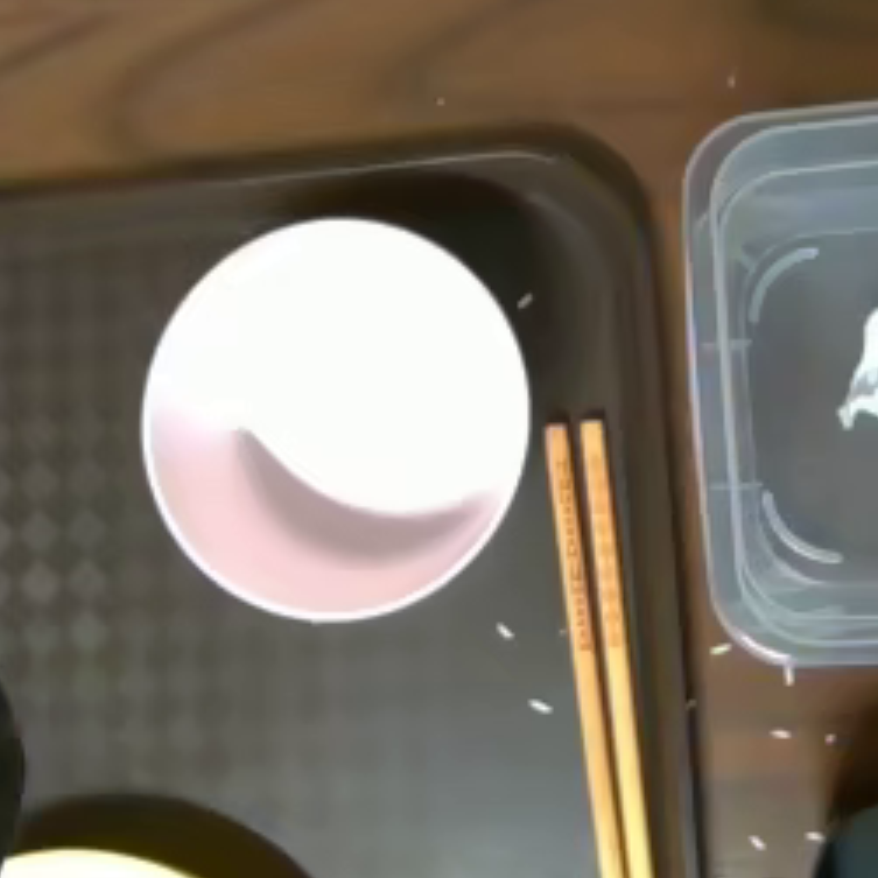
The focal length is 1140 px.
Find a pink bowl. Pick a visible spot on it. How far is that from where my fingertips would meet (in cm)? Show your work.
Where the fingertips would meet: at (560, 771), depth ≈ 9.5 cm
Pink bowl: at (337, 376), depth ≈ 37.8 cm
Forward = object depth − fingertip depth = 37.8 − 9.5 = 28.3 cm
Right of the fingertips ≈ -7.5 cm
Down from the fingertips ≈ -2.8 cm
Straight-line distance = √(forward² + right² + down²) = √(28.3² + (-7.5)² + (-2.8)²) = 29.4 cm
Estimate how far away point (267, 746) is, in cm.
37.7
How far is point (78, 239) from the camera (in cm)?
40.9
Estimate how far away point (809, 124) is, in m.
0.285
